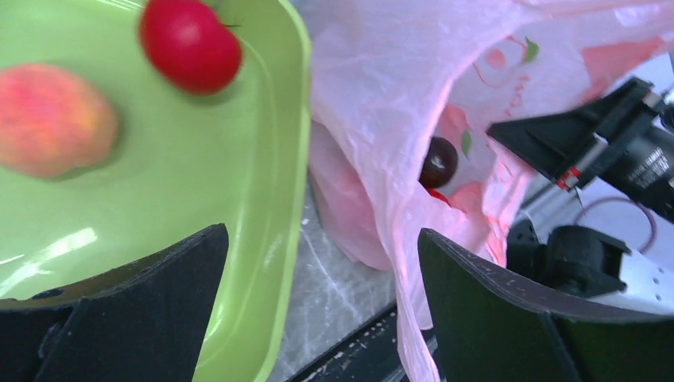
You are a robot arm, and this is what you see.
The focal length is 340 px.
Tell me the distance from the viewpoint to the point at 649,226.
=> 0.604m
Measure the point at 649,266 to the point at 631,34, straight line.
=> 0.291m
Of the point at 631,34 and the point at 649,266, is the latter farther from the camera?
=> yes
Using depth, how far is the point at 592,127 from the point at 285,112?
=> 0.261m
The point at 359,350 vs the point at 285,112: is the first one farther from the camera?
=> yes
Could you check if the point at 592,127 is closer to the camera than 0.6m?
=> yes
